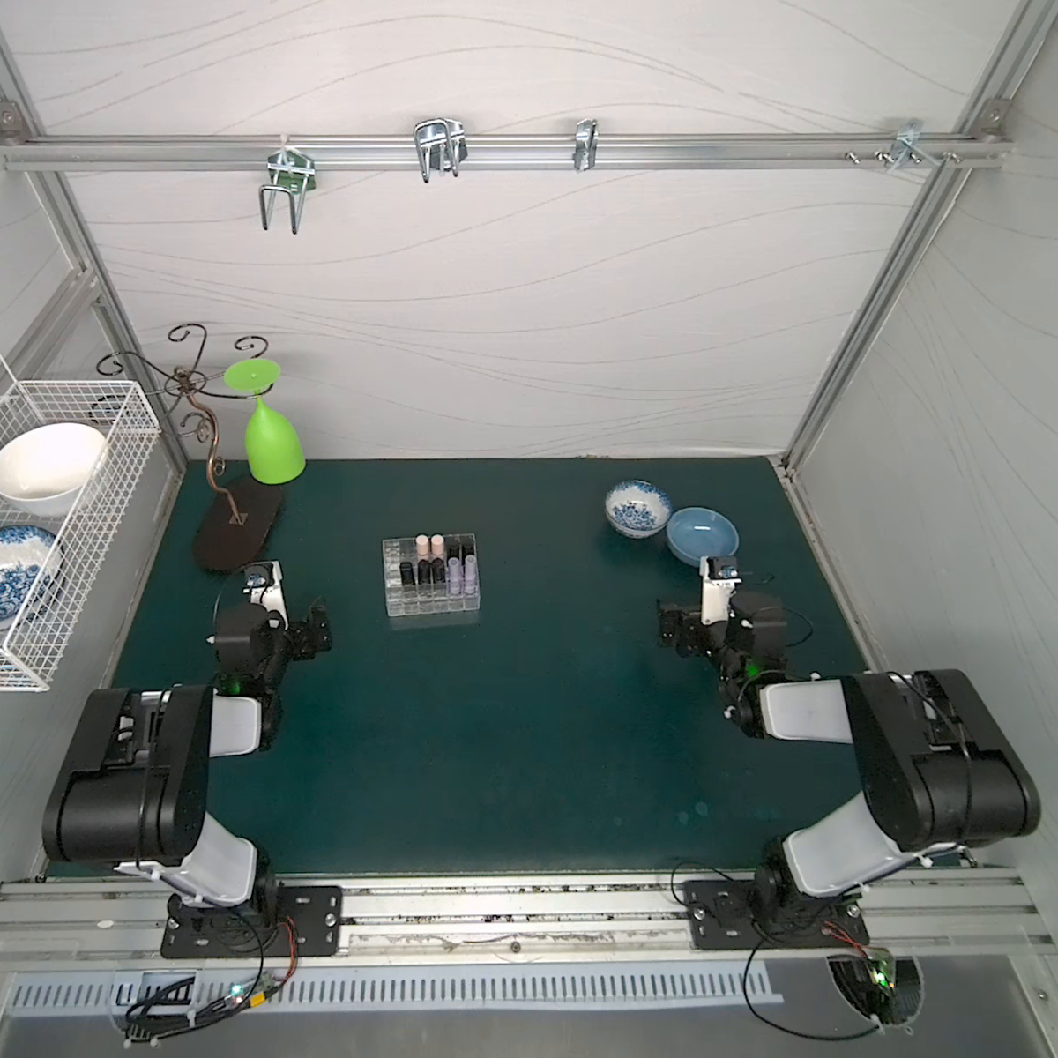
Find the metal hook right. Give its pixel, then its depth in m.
(906, 146), 0.787 m
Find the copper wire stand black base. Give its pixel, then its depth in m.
(228, 538), 1.104 m
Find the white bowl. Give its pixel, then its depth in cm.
(48, 479), 71.9 cm
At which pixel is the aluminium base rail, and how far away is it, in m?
(391, 920), 0.758 m
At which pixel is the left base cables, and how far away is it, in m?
(144, 1027), 0.683 m
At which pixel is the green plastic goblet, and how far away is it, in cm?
(275, 457), 94.1 cm
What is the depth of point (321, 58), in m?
0.771
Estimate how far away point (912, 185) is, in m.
0.903
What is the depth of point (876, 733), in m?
0.496
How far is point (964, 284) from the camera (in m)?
0.870
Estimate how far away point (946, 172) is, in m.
0.859
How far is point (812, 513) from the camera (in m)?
1.232
